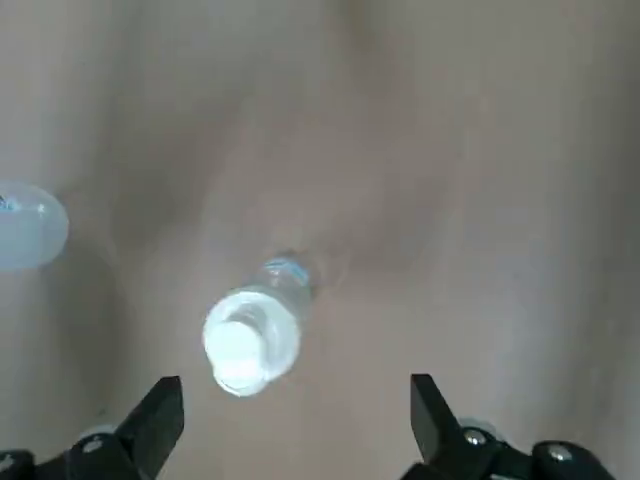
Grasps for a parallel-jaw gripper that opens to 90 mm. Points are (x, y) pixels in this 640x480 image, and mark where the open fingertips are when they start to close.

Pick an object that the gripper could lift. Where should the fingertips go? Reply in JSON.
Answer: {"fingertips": [[194, 350], [315, 338]]}

